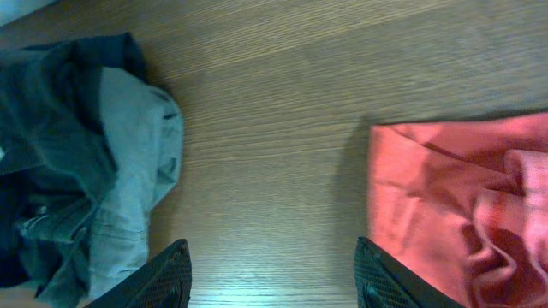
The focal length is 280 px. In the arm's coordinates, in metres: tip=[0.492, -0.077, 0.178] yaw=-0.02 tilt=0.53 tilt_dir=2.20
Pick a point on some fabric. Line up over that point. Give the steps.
Fabric: at (459, 175)
Spot straight below the gripper: (338, 183)
Error right in the picture ≈ 0.100 m
Error up in the picture ≈ 0.012 m
Picture right, in the arm's axes = (cos(yaw), sin(yaw)) = (cos(-0.02), sin(-0.02)) = (1.000, -0.020)
Picture up, in the arm's axes = (-sin(yaw), cos(yaw)) = (0.020, 1.000)
Move = error right * picture right + error up * picture up = 0.100 * (1.000, -0.020) + 0.012 * (0.020, 1.000) = (0.100, 0.010) m
Goal = tip + move = (0.492, -0.077) + (0.100, 0.010) = (0.592, -0.067) m
Distance to move = sqrt(0.100^2 + 0.010^2) = 0.100 m
Lined up to begin with (within 0.02 m)? 0.100 >= 0.02, so no
